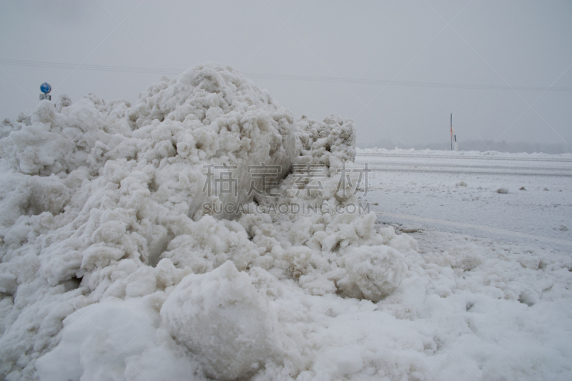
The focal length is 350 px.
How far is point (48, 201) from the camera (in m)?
1.652
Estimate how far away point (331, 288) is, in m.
1.564
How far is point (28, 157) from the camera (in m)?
1.748
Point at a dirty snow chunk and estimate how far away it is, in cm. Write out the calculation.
Pixel: (372, 272)
Edge pixels: (338, 286), (403, 260)
Apparent span = sqrt((403 - 338)^2 + (286 - 260)^2) = 70 px
True span ≈ 30.0 cm
Depth = focal length * true span / apparent span = 350 * 30.0 / 70 = 150.0 cm
